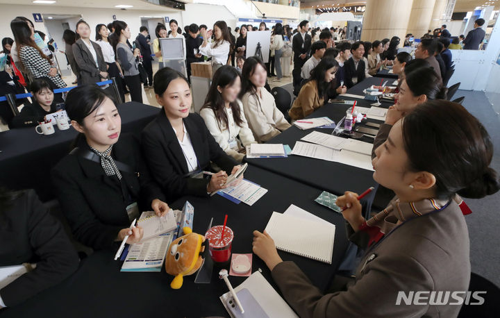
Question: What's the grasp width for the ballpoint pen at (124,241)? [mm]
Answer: It measures about 10 millimetres.

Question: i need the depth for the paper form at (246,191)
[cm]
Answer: Roughly 115.4 centimetres from the viewpoint.

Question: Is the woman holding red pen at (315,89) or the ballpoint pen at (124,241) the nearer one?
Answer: The closer one is the ballpoint pen.

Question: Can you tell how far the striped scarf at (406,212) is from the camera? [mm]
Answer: About 685 millimetres from the camera.

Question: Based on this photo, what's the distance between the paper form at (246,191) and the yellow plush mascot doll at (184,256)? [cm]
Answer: About 43.7 centimetres.

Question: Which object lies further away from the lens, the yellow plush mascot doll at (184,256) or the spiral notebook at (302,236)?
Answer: I'd go with the spiral notebook.

